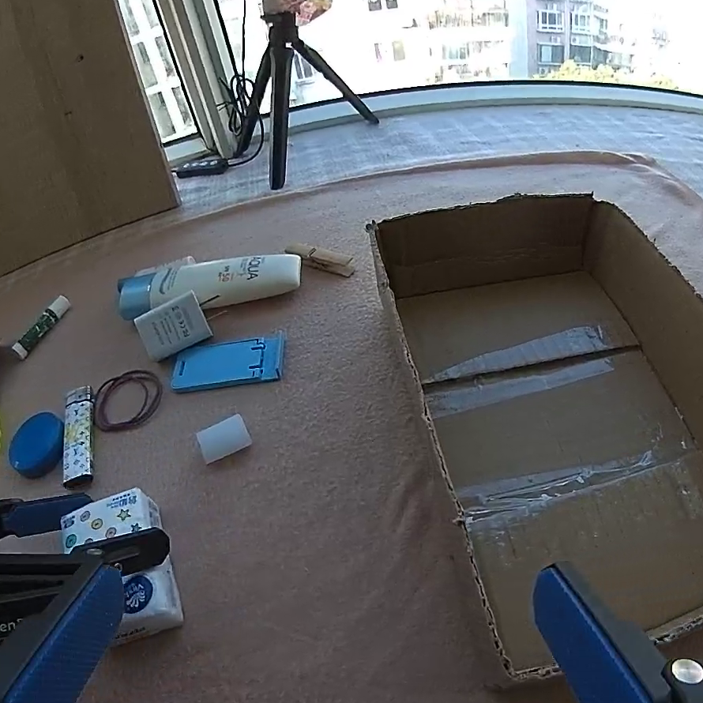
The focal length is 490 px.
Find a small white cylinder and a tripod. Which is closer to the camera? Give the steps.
Small white cylinder: pixel (221, 439), depth ≈ 27.5 cm
Tripod: pixel (283, 29), depth ≈ 38.5 cm
Depths: 27.5 < 38.5
Closer: small white cylinder
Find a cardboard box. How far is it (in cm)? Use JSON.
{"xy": [603, 428], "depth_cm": 24.1}
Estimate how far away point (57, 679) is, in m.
0.07
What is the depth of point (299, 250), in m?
0.37
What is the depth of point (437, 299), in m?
0.32
